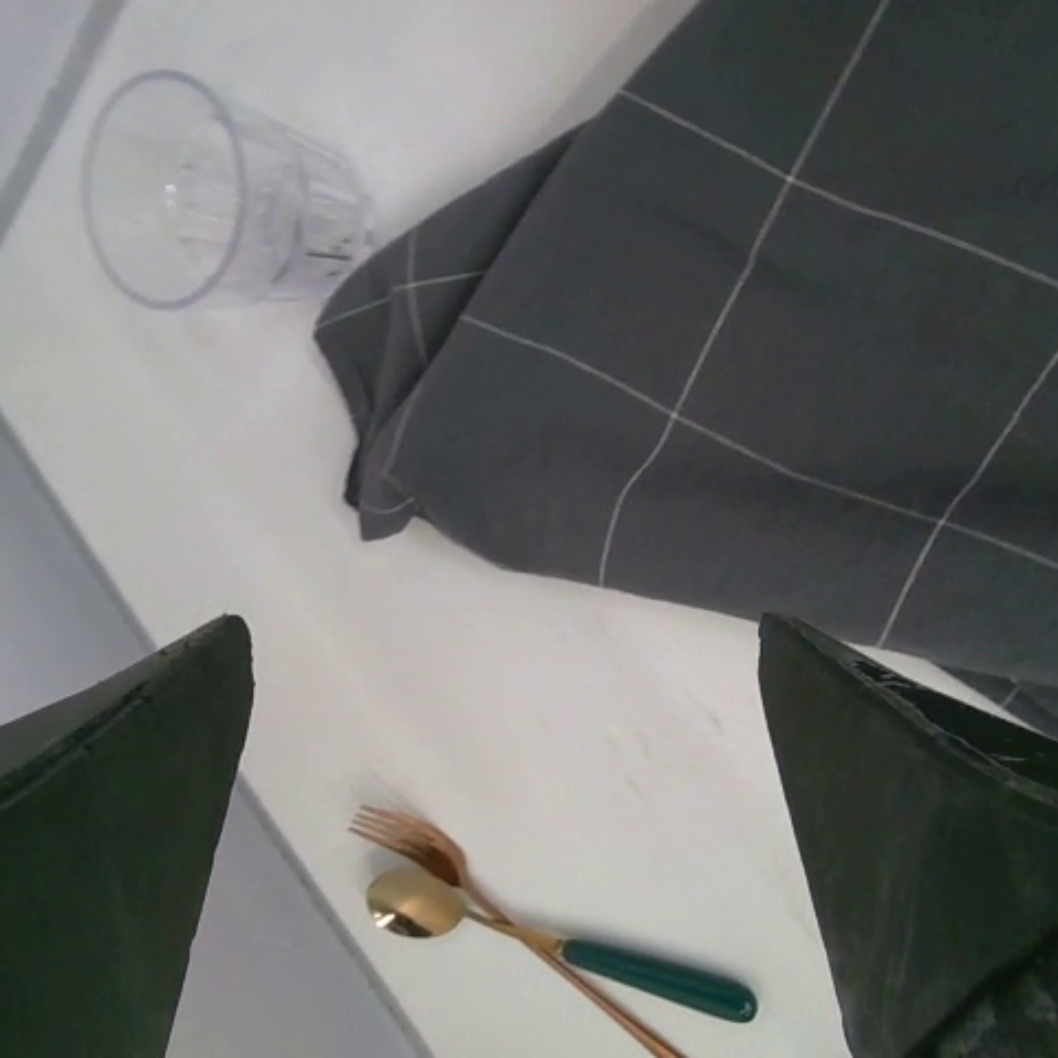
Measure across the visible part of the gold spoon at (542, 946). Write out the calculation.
Real size ≈ 18.0 cm
Endpoints: (369, 889), (751, 1016)
Size in pixels = √((751 - 369)² + (1016 - 889)²) = 403 px
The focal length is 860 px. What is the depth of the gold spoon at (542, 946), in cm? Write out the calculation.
Depth = focal length · real size / size in pixels = 860 · 18.0 / 403 = 38.4 cm
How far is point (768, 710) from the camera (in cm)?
14.6
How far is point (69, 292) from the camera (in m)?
0.48
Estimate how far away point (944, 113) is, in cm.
27.0
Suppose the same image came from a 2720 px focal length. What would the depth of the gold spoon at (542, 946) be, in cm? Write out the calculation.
Depth = focal length · real size / size in pixels = 2720 · 18.0 / 403 = 121.5 cm
